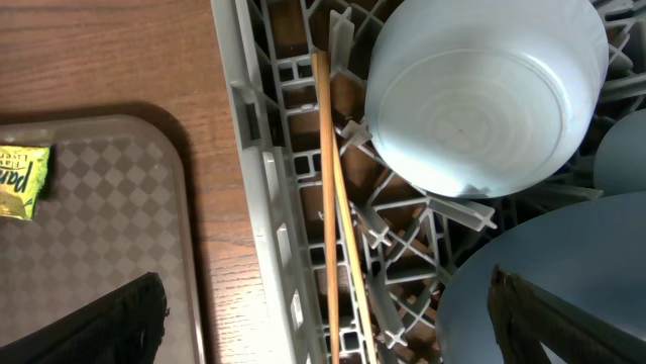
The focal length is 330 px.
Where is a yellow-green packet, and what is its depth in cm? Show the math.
Position in the image: (23, 160)
Edges: (24, 147), (24, 219)
Span in the image = 219 - 147 = 72 px
Real span ≈ 5.6 cm
Depth = focal length · real span / span in the image = 330 · 5.6 / 72 = 25.7 cm
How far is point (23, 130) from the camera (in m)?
0.250
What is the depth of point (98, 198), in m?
0.256
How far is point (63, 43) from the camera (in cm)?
25.1
